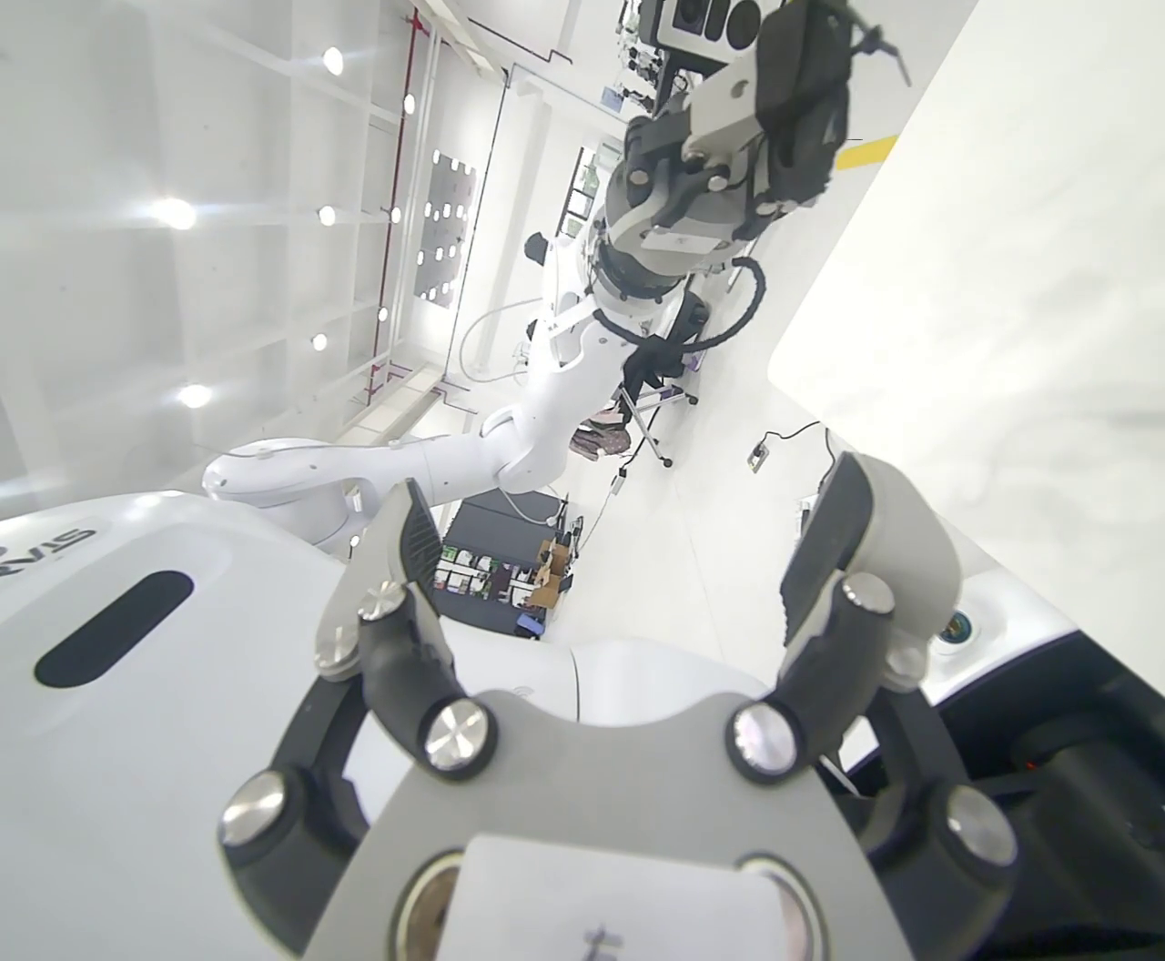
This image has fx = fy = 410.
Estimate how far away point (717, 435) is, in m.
2.264
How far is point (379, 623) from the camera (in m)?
0.077
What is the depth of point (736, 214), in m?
0.183
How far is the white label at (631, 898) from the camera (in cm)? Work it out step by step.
True span ≈ 3.7 cm
Opposite edges: (453, 898), (779, 898)
Apparent span = 779 − 453 = 326 px
Distance from the camera = focal length × true span / apparent span = 410 × 3.7 / 326 = 4.7 cm
